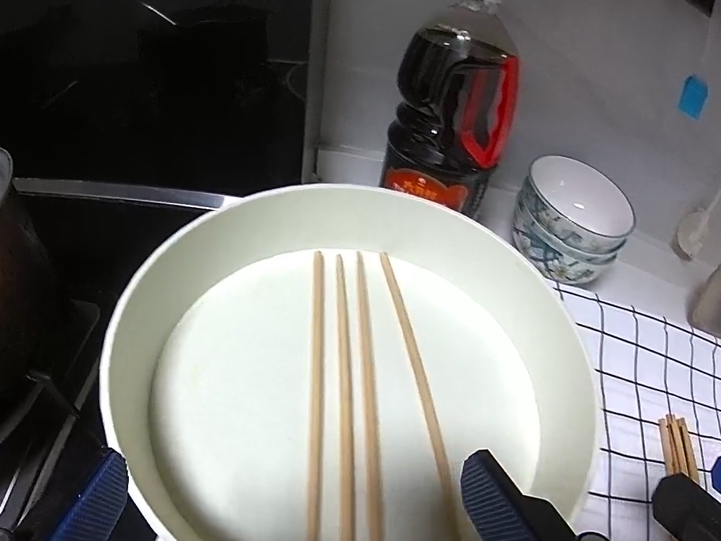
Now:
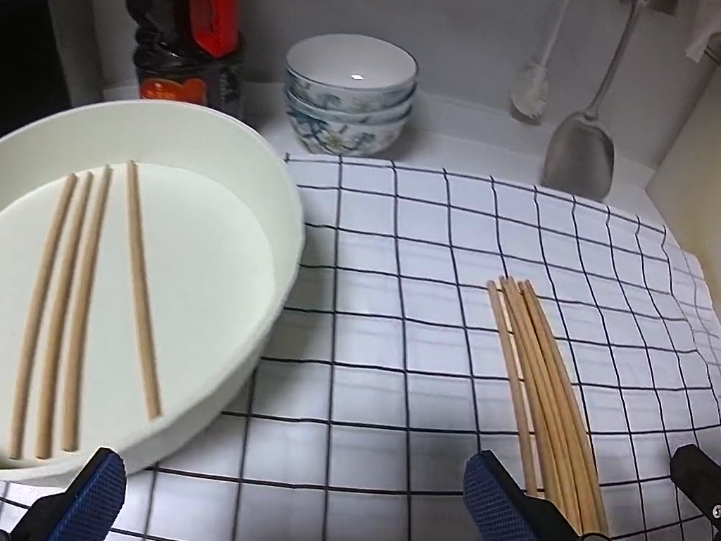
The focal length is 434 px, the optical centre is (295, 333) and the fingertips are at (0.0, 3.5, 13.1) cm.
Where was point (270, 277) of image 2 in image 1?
[535, 414]
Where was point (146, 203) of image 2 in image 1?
[410, 307]
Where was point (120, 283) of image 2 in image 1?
[406, 399]
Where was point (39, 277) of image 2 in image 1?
[312, 369]
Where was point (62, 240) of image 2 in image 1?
[328, 330]
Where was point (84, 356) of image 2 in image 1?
[381, 474]
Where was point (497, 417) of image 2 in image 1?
[659, 536]
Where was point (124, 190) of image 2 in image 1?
[385, 286]
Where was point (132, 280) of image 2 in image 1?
[419, 399]
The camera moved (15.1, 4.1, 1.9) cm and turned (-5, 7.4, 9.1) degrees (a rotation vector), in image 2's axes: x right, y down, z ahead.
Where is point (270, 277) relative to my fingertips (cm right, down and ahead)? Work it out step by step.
Same point in image 1: (535, 414)
Lens distortion: too large to triangulate
Estimated depth ≈ 27.2 cm
Right of the camera = (x − centre x) × depth ÷ focal length = (270 − 295) × 27.2 ÷ 434 = -1.6 cm
Down from the camera = (y − centre y) × depth ÷ focal length = (277 − 333) × 27.2 ÷ 434 = -3.5 cm
From the fingertips = (right, down, depth) − fingertips = (-1.6, -3.5, 27.2) − (0.0, 3.5, 13.1) = (-1.6, -7.0, 14.1) cm
Between the fingers? no
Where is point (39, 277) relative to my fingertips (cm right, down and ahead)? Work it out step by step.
Same point in image 1: (312, 369)
Lens distortion: too large to triangulate
Estimated depth ≈ 25.9 cm
Right of the camera ≈ -17.6 cm
Down from the camera ≈ -3.8 cm
From the fingertips = (right, down, depth) − fingertips = (-17.6, -3.8, 25.9) − (0.0, 3.5, 13.1) = (-17.6, -7.3, 12.8) cm
Between the fingers? no
